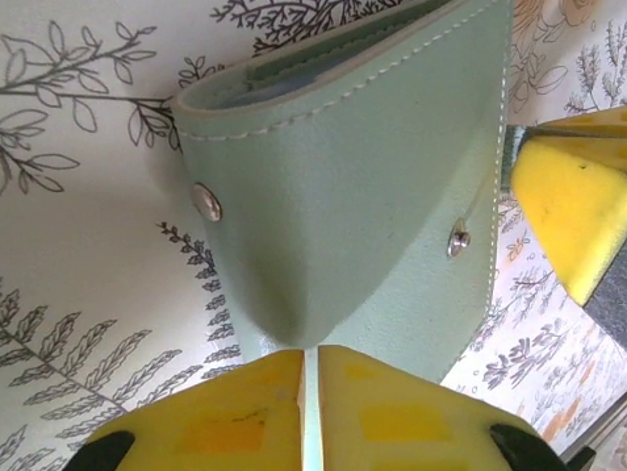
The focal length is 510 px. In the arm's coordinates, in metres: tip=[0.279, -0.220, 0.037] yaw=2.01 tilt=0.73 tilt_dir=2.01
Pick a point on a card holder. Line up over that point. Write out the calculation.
Card holder: pixel (343, 151)
Where the gripper would land: (240, 313)
Gap right in the image ~ 0.006 m
Gap up in the image ~ 0.043 m
Image right, in the arm's axes = (cos(yaw), sin(yaw)) = (cos(2.01), sin(2.01)) = (-0.425, 0.905)
Image up, in the arm's axes = (-sin(yaw), cos(yaw)) = (-0.905, -0.425)
Move = gap right * image right + gap up * image up = 0.006 * (-0.425, 0.905) + 0.043 * (-0.905, -0.425) = (-0.041, -0.013) m
Goal = tip + move = (0.279, -0.220) + (-0.041, -0.013) = (0.238, -0.233) m
Distance to move = sqrt((-0.041)**2 + (-0.013)**2) = 0.043 m
Lined up already (within 0.02 m)? 0.043 >= 0.02, so no
